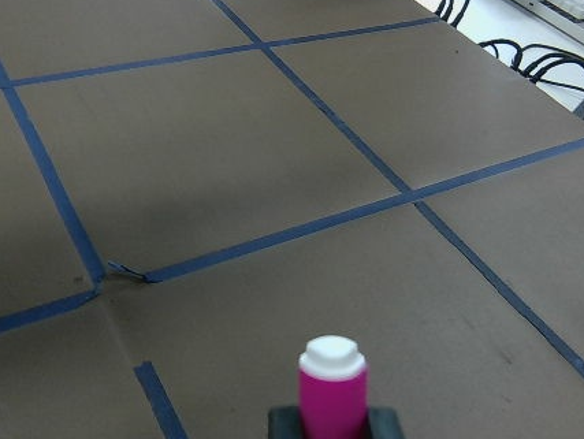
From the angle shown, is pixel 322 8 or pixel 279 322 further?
pixel 322 8

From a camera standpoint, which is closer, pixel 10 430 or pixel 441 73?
pixel 10 430

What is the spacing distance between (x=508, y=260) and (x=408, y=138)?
0.481 feet

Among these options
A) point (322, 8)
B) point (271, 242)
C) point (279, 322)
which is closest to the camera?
point (279, 322)

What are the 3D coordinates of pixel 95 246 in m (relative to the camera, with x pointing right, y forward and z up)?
(-0.126, 0.404, -0.017)

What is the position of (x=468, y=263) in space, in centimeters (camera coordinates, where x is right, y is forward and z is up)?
(12.3, 44.3, -3.1)

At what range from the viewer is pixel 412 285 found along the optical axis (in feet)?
1.38

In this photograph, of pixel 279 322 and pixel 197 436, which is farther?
pixel 279 322

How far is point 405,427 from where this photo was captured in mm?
342

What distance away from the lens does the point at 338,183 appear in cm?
48.6

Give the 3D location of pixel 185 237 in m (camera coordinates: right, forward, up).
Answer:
(-0.071, 0.421, -0.012)

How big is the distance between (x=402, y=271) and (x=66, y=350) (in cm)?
21.8

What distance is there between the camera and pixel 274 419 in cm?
15.1

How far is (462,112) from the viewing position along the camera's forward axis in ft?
1.93

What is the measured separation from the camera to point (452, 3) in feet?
2.62

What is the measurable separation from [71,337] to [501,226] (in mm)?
313

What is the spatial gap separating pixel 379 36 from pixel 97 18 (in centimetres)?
29.1

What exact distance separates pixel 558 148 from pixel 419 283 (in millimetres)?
239

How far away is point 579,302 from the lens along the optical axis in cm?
43.0

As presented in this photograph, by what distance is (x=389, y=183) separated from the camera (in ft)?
1.63

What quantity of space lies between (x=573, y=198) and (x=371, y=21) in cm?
31.1

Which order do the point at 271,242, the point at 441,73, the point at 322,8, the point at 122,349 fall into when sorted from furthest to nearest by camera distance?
1. the point at 322,8
2. the point at 441,73
3. the point at 271,242
4. the point at 122,349

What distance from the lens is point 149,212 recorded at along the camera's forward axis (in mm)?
434
